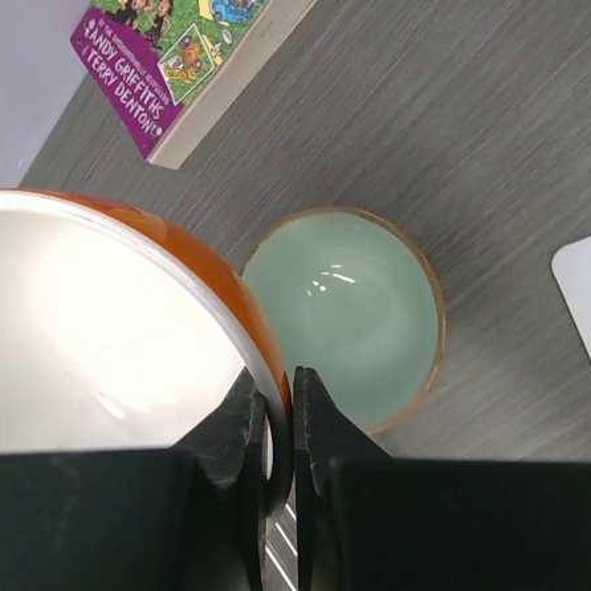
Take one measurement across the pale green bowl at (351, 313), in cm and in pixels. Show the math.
Physical span ≈ 11.5 cm
Edge pixels: (305, 210), (406, 415)
Apparent span = √((406 - 305)² + (415 - 210)²) = 229 px
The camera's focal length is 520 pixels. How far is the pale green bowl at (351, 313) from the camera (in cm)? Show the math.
Distance = focal length × physical span / apparent span = 520 × 11.5 / 229 = 26.1 cm
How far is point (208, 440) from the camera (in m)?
0.089
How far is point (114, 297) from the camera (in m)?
0.153
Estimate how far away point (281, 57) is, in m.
0.333
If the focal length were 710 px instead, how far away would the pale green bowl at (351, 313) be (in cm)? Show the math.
Distance = focal length × physical span / apparent span = 710 × 11.5 / 229 = 35.7 cm
